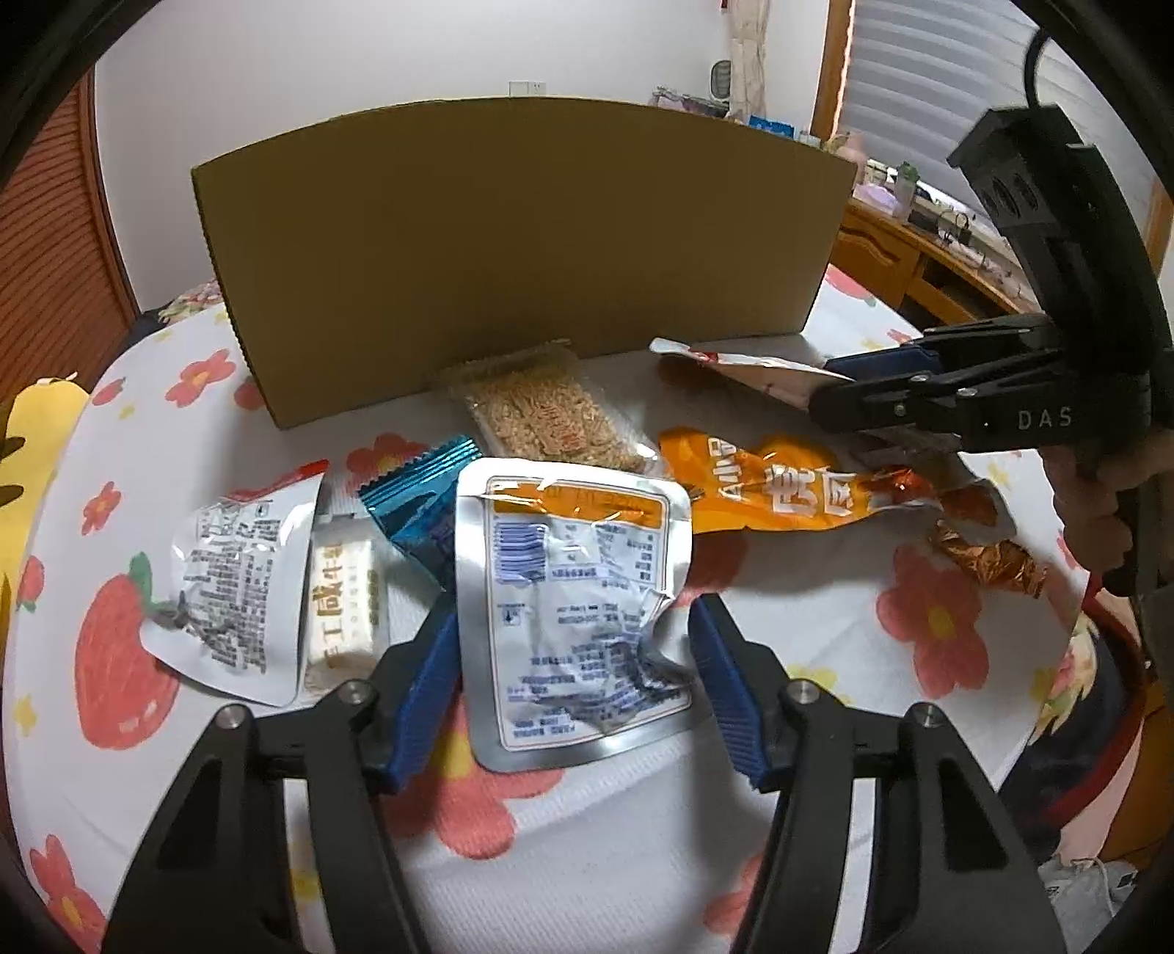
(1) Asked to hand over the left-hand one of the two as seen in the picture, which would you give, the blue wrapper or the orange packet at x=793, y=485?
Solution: The blue wrapper
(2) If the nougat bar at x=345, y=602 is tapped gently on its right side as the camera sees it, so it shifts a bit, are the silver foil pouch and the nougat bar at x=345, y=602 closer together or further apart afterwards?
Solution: Further apart
